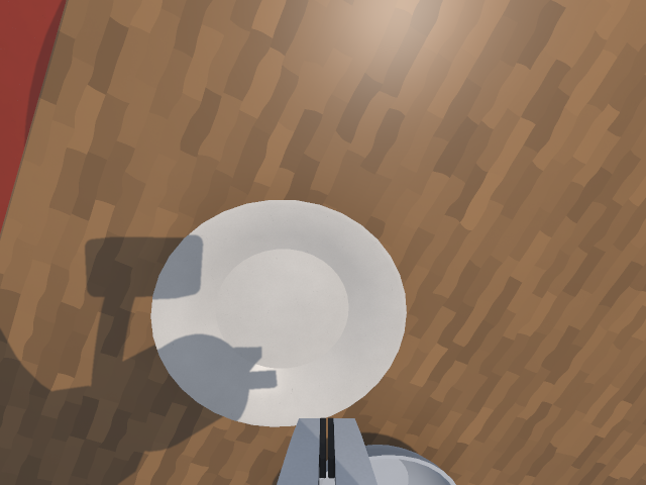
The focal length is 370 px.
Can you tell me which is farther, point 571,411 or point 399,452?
point 571,411

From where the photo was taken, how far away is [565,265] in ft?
0.824

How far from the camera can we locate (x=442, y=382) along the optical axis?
0.270 m

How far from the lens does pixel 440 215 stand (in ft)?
0.760

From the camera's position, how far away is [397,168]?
22.0 centimetres

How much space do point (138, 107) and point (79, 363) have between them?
16.5 centimetres

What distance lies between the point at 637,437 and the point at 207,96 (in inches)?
16.32

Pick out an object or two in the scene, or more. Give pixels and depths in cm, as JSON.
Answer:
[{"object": "plate", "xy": [279, 312], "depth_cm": 23.6}]

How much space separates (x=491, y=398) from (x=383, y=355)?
0.108 m

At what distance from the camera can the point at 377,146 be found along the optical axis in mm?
215

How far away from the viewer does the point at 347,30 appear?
7.71 inches

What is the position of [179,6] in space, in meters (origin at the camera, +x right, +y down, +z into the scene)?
(-0.072, -0.118, 0.185)

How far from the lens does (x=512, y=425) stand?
28.9 cm

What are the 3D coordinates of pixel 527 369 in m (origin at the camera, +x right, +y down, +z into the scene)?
(0.151, 0.094, 0.274)

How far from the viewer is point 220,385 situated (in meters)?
0.236

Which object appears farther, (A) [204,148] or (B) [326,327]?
(B) [326,327]

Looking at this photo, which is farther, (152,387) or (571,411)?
(571,411)

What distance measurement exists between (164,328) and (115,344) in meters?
0.046
